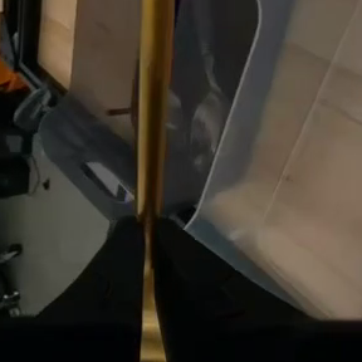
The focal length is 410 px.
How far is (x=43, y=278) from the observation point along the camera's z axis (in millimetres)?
2957

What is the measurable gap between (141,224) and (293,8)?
171 millimetres

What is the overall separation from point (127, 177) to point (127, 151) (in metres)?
0.04

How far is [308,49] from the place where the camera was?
0.715ft

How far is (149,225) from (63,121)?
0.23 metres

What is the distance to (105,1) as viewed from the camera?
28.1 cm

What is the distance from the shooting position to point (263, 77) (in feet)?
0.79

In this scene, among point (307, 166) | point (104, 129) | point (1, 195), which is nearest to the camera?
point (307, 166)

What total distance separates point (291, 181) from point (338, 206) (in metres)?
0.03

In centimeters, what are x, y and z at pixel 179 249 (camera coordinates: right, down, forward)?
(-0.1, 1.4, 8.5)

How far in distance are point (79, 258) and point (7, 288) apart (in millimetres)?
1585

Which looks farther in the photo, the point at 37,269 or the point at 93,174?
the point at 37,269

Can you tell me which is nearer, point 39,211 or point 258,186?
point 258,186

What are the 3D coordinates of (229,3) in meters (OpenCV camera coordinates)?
(0.028, -0.105, 0.245)

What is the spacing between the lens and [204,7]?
0.25 metres

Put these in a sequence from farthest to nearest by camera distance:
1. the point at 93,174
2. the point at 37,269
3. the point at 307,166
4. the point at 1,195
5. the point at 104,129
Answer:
the point at 37,269 → the point at 1,195 → the point at 104,129 → the point at 93,174 → the point at 307,166

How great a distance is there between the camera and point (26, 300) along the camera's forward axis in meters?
3.33

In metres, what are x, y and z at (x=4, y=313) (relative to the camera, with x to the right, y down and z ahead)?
(-1.567, 1.184, 3.449)

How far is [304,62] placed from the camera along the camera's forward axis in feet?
0.72

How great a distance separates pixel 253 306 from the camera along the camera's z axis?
64 mm

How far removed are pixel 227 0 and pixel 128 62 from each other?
0.333 feet

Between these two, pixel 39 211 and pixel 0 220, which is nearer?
pixel 39 211

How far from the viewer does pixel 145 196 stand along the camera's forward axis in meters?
0.10
